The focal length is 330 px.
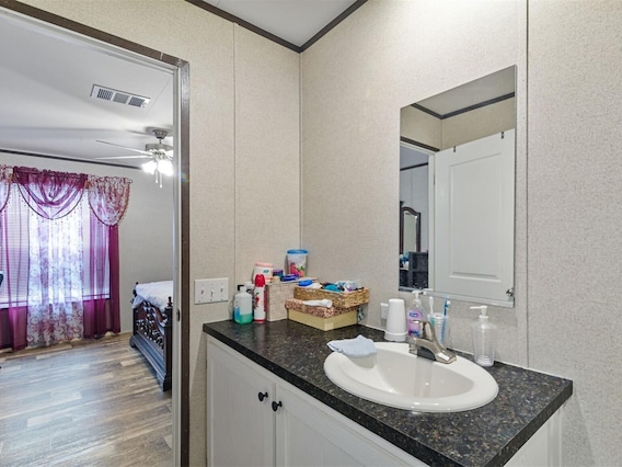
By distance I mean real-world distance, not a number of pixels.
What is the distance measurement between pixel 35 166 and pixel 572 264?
17.4ft

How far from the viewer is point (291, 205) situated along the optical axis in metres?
1.93

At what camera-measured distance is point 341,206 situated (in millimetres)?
1678

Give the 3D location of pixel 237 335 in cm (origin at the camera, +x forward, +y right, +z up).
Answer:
(140, -31, -43)

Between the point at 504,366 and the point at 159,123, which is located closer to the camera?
the point at 504,366

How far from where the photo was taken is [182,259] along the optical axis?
1.54m

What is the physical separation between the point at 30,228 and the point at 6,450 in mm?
2784

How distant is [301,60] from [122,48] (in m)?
0.96

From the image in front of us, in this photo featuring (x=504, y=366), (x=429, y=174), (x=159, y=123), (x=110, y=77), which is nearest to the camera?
(x=504, y=366)

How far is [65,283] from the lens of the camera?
4.25 m

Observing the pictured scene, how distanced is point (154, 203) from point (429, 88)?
181 inches

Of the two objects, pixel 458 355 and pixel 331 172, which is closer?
pixel 458 355

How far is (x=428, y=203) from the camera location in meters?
1.32

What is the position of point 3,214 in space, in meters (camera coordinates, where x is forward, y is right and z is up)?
(3.92, -3.54, 0.22)

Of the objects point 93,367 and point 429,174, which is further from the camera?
point 93,367

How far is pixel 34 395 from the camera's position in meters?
2.88

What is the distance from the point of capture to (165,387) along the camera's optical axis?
9.70 feet

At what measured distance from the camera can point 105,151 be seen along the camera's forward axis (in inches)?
160

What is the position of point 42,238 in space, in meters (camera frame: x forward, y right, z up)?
(4.11, -3.26, -0.06)

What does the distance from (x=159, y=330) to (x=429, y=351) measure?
9.44 ft

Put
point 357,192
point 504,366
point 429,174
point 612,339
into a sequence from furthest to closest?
point 357,192
point 429,174
point 504,366
point 612,339

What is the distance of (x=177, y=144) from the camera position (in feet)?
5.09

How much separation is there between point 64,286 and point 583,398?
5.11m
